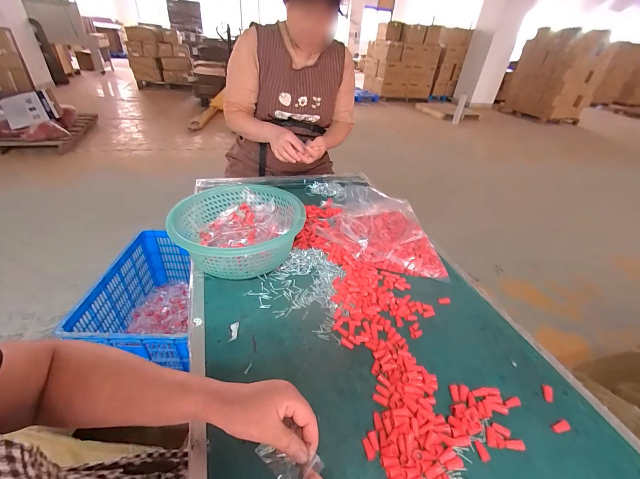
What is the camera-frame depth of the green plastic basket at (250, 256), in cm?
63.7
